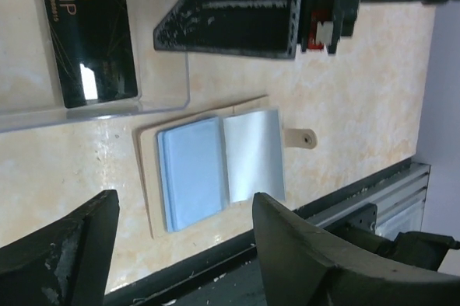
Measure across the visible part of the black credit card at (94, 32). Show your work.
Actual span ≈ 5.6 cm
Edges: (52, 40), (128, 27)
Span in pixels = sqrt((128 - 52)^2 + (40 - 27)^2) = 77 px
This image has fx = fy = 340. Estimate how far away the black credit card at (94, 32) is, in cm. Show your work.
Depth = focal length * actual span / span in pixels = 340 * 5.6 / 77 = 24.7 cm
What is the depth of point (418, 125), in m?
0.587
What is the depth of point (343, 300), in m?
0.063
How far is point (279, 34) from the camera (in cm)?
15.9
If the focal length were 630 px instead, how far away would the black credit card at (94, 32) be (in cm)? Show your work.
Depth = focal length * actual span / span in pixels = 630 * 5.6 / 77 = 45.8 cm
